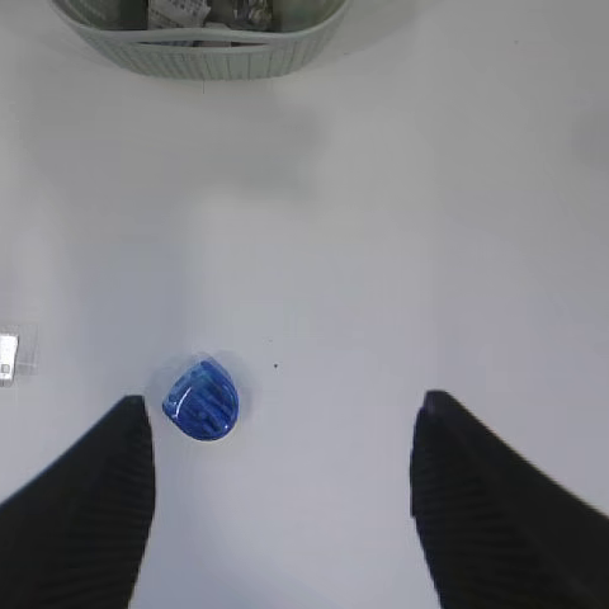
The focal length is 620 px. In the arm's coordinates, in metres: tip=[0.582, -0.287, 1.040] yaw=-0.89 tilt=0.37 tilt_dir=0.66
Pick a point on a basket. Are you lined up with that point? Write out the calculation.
Basket: pixel (273, 53)
Going straight down, the gripper lands at: (268, 298)
Offset right in the image ≈ 0.003 m
Offset up in the image ≈ 0.123 m
Image right, in the arm's axes = (cos(yaw), sin(yaw)) = (cos(-0.89), sin(-0.89)) = (0.629, -0.777)
Image up, in the arm's axes = (-sin(yaw), cos(yaw)) = (0.777, 0.629)
Move = offset right · image right + offset up · image up = 0.003 · (0.629, -0.777) + 0.123 · (0.777, 0.629) = (0.097, 0.075) m
New position = tip + move = (0.582, -0.287) + (0.097, 0.075) = (0.679, -0.212) m
Length of the move = √(0.097² + 0.075²) = 0.123 m
Lined up (within 0.02 m)? 0.123 ≥ 0.02, so no
